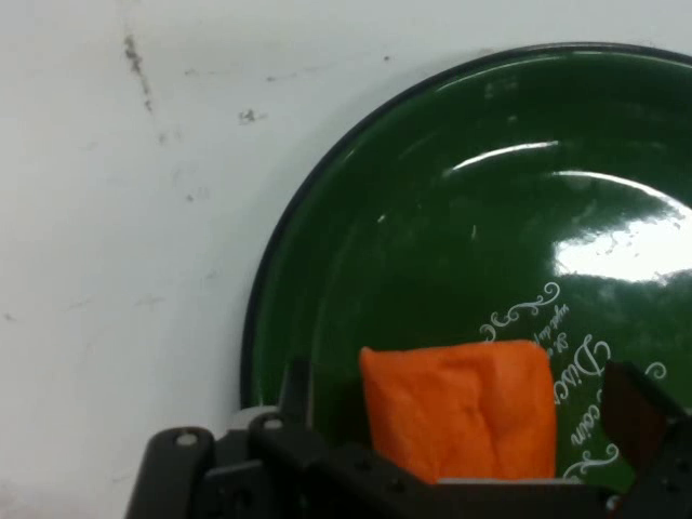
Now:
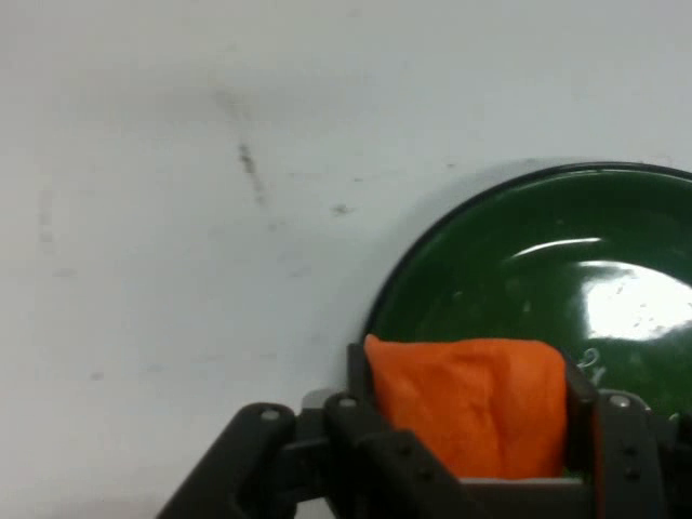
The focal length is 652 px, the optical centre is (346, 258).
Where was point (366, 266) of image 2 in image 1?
[282, 186]
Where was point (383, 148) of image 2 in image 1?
[303, 38]
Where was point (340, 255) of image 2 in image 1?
[250, 173]
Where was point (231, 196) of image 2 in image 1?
[115, 102]
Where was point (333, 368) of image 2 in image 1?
[241, 311]
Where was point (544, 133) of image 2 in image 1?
[502, 15]
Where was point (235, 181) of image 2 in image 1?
[119, 83]
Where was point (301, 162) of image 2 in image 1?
[201, 58]
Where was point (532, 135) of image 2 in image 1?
[488, 18]
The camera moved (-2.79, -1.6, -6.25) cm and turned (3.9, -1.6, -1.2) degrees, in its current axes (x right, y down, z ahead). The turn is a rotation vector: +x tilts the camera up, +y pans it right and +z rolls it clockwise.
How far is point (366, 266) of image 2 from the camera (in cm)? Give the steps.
Same point in image 1: (282, 186)
Lens distortion: small
With the camera's turn undone = (282, 186) rotated by (-3.9, 1.6, 1.2) degrees = (302, 230)
Disparity in x = 302 - 366 = -64 px
Pixels from centre = 302 - 346 = -44 px
Depth = (focal length * move right - pixels from centre * move ahead) / disparity = (652 * (-2.79) - (-44) * (-6.25)) / (-64) = (-1819.08 - 275) / (-64) = -2094.08 / (-64) = 32.7 cm
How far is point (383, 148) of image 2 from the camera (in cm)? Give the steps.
Same point in image 1: (303, 38)
Lens distortion: small
With the camera's turn undone = (303, 38) rotated by (-3.9, 1.6, 1.2) degrees = (326, 86)
Disparity in y = 86 - 148 = -62 px
Pixels from centre = 86 - 258 = -172 px
Depth = (focal length * move down - pixels from centre * move ahead) / disparity = (652 * (-1.6) - (-172) * (-6.25)) / (-62) = (-1043.2 - 1075) / (-62) = -2118.2 / (-62) = 34.2 cm
